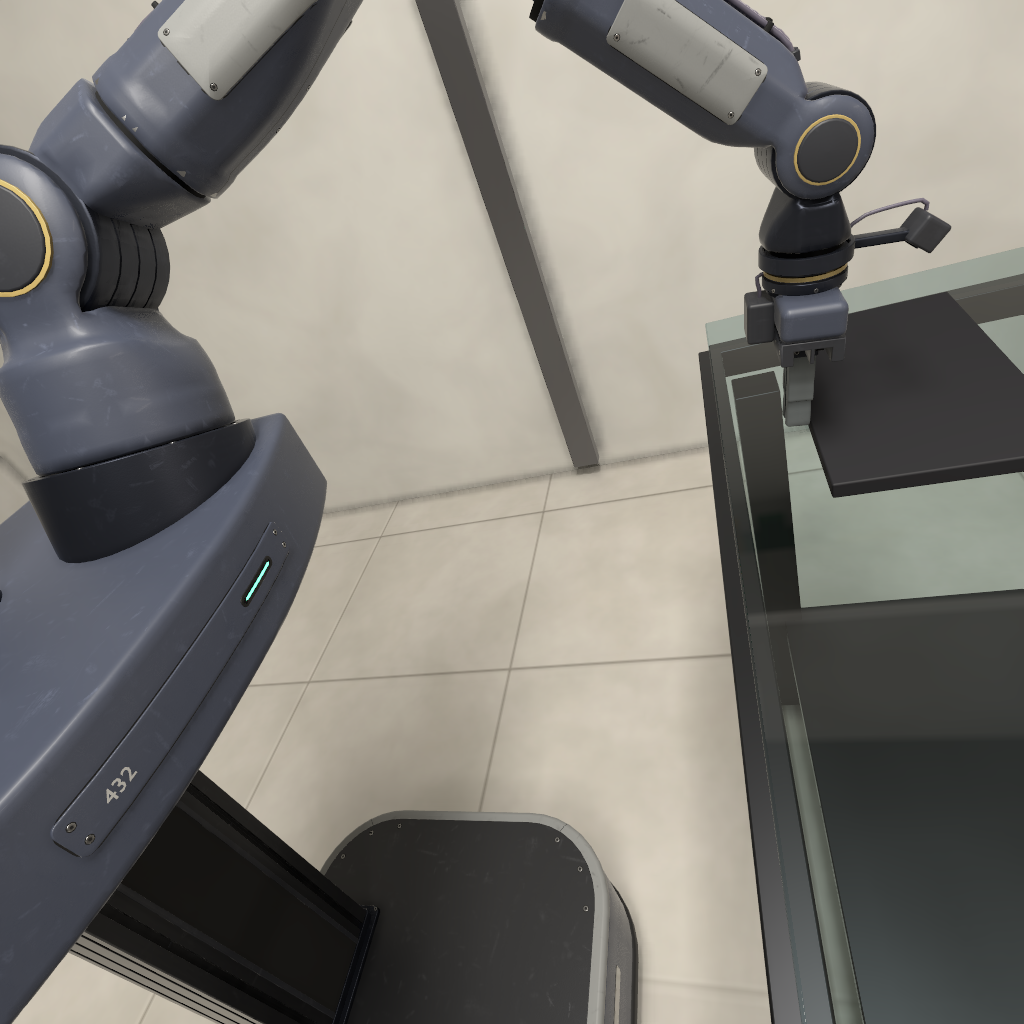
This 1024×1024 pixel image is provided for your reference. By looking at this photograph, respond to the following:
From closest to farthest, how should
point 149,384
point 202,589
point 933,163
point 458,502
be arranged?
point 202,589, point 149,384, point 933,163, point 458,502

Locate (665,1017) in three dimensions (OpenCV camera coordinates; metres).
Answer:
(0.225, 0.741, 0.913)

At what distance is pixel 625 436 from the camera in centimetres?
196.9

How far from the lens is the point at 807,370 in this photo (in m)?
0.543

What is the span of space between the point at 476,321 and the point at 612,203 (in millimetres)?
488

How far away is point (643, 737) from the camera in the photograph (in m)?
1.264

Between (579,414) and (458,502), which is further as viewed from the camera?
(458,502)

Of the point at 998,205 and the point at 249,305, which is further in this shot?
the point at 249,305

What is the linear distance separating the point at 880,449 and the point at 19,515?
29.19 inches

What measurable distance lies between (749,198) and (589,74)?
0.465 meters

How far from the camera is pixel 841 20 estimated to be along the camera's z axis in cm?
125.4

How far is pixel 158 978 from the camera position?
25.02 inches

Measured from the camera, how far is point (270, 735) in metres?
1.616

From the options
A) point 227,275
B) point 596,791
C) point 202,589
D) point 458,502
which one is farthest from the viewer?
point 458,502

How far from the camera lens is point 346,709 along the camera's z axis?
5.240 ft

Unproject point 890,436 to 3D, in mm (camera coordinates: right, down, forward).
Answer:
(320, -64, 527)

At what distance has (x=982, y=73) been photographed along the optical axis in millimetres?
1269

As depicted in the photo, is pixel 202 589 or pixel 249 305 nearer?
pixel 202 589

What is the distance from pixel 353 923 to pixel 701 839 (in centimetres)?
58.8

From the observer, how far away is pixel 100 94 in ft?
1.234

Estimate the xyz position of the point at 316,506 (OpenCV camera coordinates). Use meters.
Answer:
(-0.162, -0.005, 0.517)

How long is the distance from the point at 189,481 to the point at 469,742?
1114mm

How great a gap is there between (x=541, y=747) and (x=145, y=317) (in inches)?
44.58
